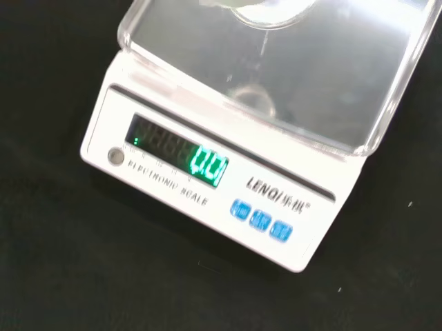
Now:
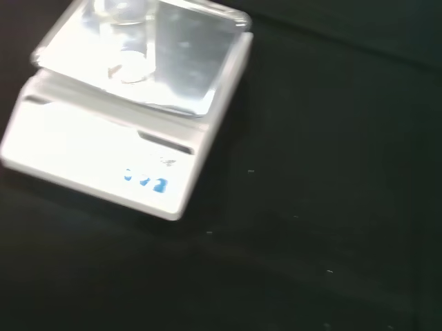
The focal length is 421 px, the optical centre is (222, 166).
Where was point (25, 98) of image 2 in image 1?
[111, 87]
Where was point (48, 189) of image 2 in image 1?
[140, 202]
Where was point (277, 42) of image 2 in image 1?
out of view
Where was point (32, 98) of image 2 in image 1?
[119, 88]
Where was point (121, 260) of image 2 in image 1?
[224, 313]
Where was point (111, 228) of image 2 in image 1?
[214, 267]
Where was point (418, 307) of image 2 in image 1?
out of view
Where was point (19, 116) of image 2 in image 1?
[104, 112]
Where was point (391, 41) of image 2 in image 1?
out of view
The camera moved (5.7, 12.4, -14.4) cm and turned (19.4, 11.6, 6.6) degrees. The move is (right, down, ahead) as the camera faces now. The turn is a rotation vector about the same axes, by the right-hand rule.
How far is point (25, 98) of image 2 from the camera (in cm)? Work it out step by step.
In image 1: (111, 87)
Lens distortion: small
Corrected for the turn = (111, 87) rotated by (-19.4, -11.6, -6.6) degrees = (12, 250)
Parallax in y = 250 − 98 = 152 px
Pixels from centre = 250 − 166 = 84 px
Depth = (focal length × move down − pixels from centre × move ahead) ÷ parallax = (421 × 12.4 − 84 × (-14.4)) ÷ 152 = (5220.4 − (-1209.6)) ÷ 152 = 6430 ÷ 152 = 42.3 cm
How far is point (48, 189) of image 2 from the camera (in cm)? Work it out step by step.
In image 1: (140, 202)
Lens distortion: small
Corrected for the turn = (140, 202) rotated by (-19.4, -11.6, -6.6) degrees = (47, 381)
Parallax in y = 381 − 189 = 192 px
Pixels from centre = 381 − 166 = 215 px
Depth = (focal length × move down − pixels from centre × move ahead) ÷ parallax = (421 × 12.4 − 215 × (-14.4)) ÷ 192 = (5220.4 − (-3096)) ÷ 192 = 8316.4 ÷ 192 = 43.3 cm
